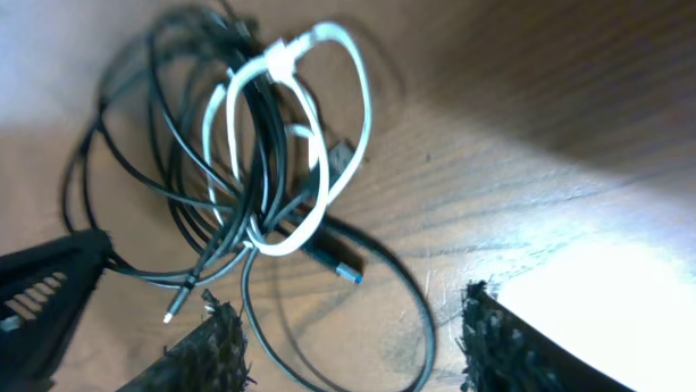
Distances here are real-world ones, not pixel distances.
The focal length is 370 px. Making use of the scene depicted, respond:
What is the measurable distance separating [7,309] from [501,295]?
24.2 centimetres

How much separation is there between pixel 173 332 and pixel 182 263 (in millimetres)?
86

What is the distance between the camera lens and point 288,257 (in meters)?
0.227

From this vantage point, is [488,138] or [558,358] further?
[488,138]

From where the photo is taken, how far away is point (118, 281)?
0.387m

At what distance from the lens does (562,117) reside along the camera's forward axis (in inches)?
5.14

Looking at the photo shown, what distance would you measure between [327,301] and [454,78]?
0.140 meters

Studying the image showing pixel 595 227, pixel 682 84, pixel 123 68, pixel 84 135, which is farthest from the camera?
pixel 84 135

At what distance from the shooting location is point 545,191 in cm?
13.9

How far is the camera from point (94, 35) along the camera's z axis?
30.1 cm

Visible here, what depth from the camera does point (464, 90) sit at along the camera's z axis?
147 millimetres

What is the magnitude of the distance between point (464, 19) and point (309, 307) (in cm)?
17.5

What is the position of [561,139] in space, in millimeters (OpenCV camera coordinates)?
(76, -20, 132)

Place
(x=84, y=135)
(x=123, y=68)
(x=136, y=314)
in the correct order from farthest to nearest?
(x=136, y=314)
(x=84, y=135)
(x=123, y=68)

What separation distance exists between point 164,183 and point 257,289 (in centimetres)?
11.8

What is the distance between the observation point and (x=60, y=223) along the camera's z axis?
447 mm

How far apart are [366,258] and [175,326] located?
0.238 meters

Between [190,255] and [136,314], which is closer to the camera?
[190,255]

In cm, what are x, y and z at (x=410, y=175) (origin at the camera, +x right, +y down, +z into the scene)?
(2.8, -0.9, 16.9)

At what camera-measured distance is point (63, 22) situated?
327mm

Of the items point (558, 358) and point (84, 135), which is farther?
point (84, 135)

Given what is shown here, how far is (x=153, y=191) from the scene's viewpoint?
0.991ft

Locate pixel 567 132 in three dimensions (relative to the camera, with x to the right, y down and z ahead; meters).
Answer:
(0.078, -0.022, 0.131)
